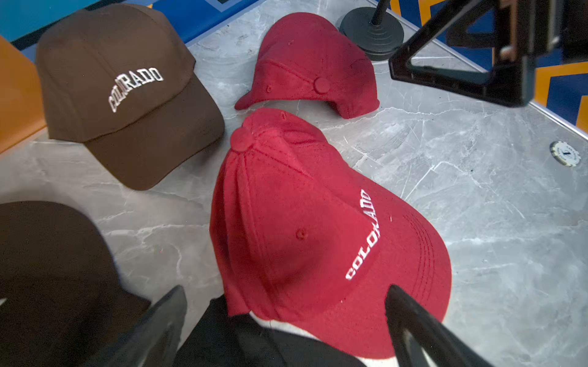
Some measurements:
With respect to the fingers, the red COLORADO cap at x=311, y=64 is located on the right.
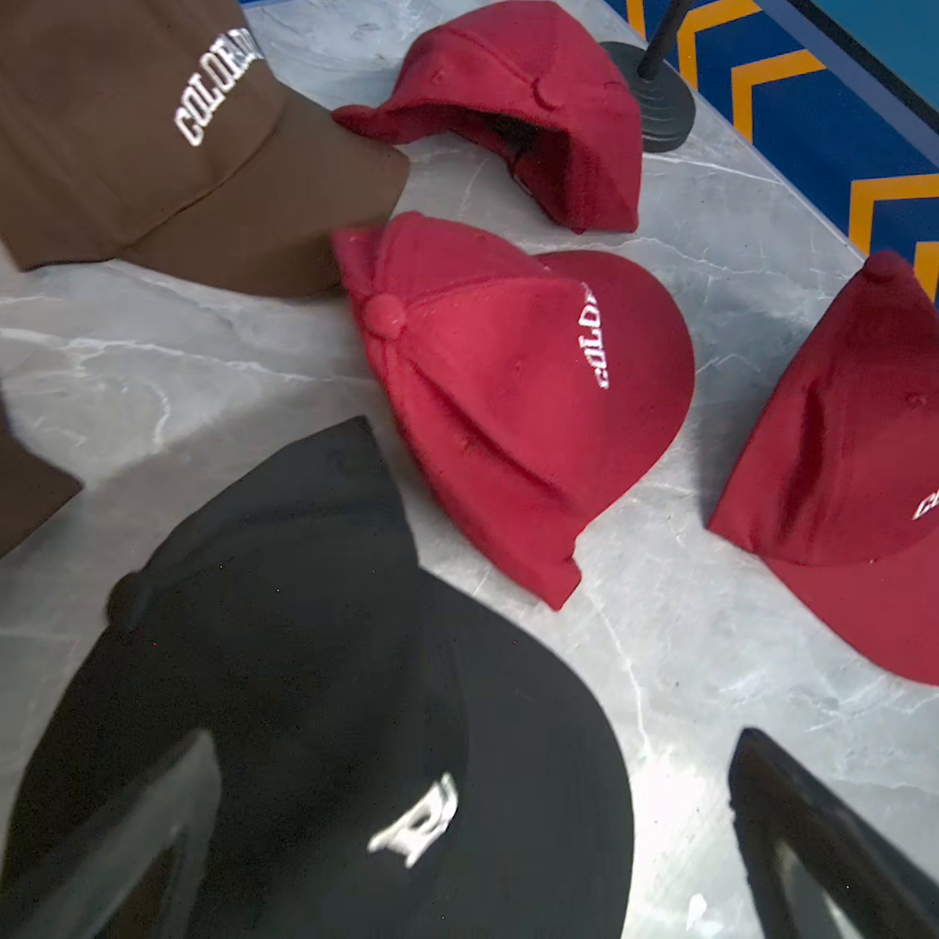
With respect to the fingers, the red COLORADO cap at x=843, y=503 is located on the right.
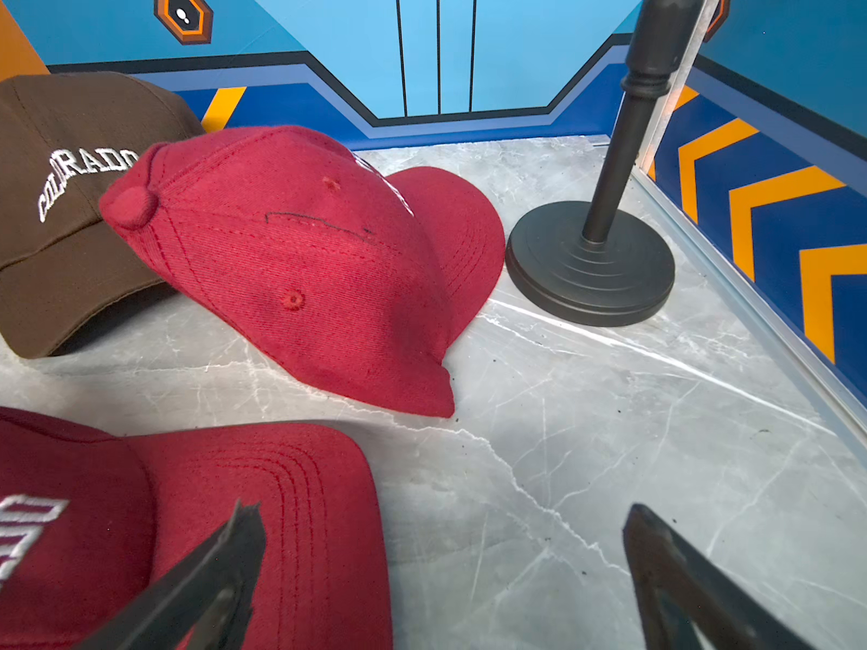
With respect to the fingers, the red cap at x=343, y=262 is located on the left.
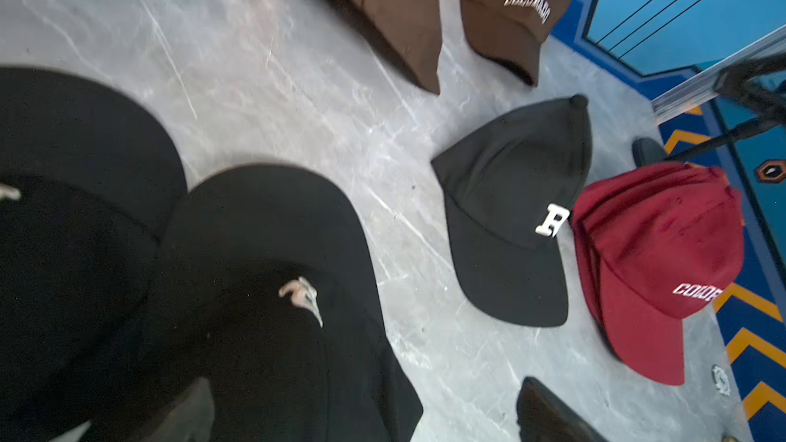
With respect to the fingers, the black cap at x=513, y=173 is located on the right.
